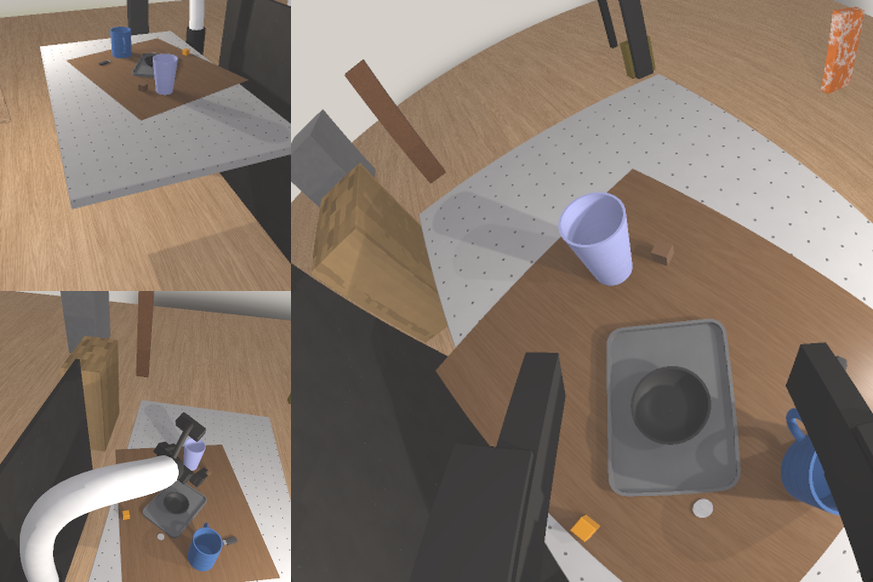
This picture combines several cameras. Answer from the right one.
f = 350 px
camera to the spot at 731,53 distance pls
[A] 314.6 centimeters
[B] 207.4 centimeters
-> [B] 207.4 centimeters
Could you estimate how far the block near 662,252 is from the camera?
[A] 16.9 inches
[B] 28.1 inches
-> [A] 16.9 inches
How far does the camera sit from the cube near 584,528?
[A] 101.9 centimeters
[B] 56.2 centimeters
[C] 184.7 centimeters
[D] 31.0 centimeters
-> [D] 31.0 centimeters
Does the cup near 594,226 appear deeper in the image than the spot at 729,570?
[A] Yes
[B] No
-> [A] Yes
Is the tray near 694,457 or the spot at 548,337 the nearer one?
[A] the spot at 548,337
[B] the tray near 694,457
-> [B] the tray near 694,457
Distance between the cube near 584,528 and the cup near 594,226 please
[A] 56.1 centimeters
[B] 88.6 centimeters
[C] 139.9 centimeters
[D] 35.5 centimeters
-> [D] 35.5 centimeters
